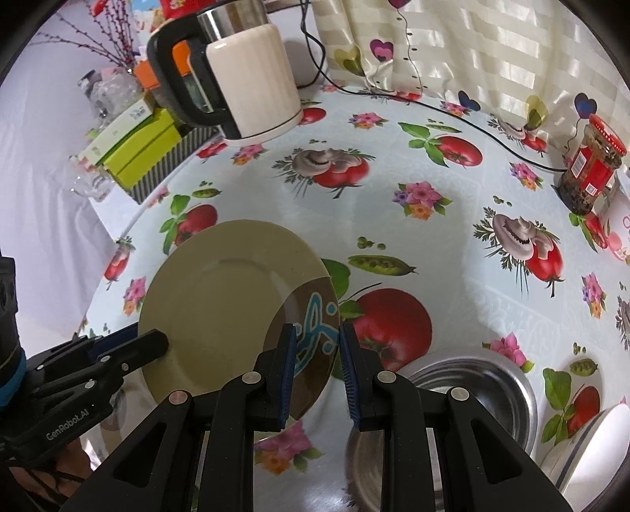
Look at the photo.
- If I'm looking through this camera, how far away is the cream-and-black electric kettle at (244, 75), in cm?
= 23.2
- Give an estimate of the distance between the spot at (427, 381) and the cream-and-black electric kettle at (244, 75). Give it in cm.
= 37.1
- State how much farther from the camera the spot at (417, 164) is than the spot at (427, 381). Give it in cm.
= 12.5
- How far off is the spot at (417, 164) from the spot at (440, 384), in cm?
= 23.2
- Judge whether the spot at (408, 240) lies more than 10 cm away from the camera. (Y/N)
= Y
